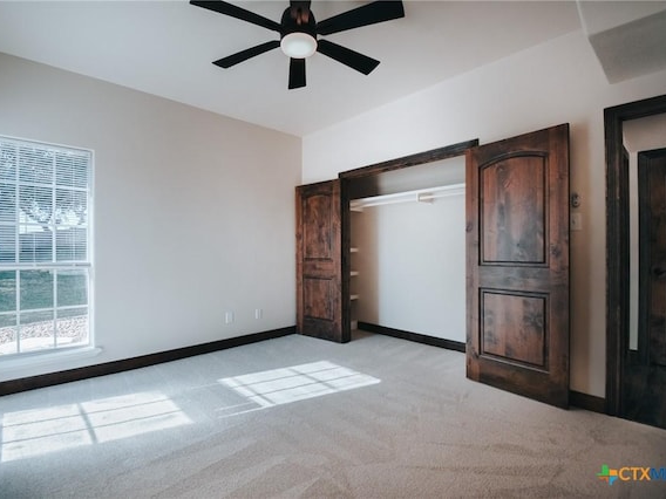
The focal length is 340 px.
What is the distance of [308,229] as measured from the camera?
16.0 feet

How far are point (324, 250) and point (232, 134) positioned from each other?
6.30 feet

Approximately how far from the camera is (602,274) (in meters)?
2.62

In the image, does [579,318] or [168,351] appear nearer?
[579,318]

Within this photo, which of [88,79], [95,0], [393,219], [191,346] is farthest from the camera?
[393,219]

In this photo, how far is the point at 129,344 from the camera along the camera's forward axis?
11.4ft

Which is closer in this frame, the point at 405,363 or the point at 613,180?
the point at 613,180

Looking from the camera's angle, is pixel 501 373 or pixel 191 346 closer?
pixel 501 373

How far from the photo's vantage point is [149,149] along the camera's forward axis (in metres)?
3.64

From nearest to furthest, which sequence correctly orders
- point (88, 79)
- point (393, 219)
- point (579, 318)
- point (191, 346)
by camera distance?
point (579, 318), point (88, 79), point (191, 346), point (393, 219)

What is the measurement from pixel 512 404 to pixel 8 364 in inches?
164

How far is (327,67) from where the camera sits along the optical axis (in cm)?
317

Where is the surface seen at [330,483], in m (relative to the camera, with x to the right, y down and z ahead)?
(-0.02, 1.22, 1.77)

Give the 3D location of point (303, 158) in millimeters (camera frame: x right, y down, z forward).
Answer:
(-464, -1383, 5183)

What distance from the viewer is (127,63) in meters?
3.05

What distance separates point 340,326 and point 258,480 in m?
2.70

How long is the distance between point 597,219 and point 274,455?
2.81 m

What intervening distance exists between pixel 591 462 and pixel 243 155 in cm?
439

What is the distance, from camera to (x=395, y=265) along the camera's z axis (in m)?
4.85

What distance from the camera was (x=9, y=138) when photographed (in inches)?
114

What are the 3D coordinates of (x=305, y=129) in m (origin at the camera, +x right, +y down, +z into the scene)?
(-0.40, -1.71, 4.85)

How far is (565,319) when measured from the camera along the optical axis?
264 centimetres

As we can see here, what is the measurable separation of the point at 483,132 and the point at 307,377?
2.85 metres
